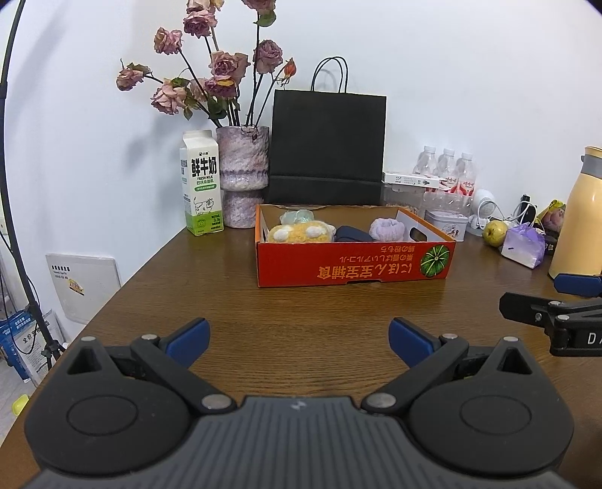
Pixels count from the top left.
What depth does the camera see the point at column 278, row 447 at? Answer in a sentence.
By my estimate, the point at column 278, row 447 is 0.045 metres from the camera.

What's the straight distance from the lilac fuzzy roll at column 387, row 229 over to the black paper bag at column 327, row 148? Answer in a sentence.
From the lilac fuzzy roll at column 387, row 229 to the black paper bag at column 327, row 148 it is 0.221 metres.

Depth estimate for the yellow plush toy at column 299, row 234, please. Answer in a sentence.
The distance between the camera and the yellow plush toy at column 299, row 234 comes out to 0.432 metres.

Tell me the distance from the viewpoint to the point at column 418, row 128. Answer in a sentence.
Along the camera's viewing axis, the point at column 418, row 128 is 0.659 metres out.

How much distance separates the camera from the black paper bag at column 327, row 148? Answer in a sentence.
From where the picture was taken, the black paper bag at column 327, row 148 is about 0.586 metres away.

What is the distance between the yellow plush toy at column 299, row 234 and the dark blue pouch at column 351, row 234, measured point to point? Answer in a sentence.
Between the yellow plush toy at column 299, row 234 and the dark blue pouch at column 351, row 234, the distance is 0.117 metres.

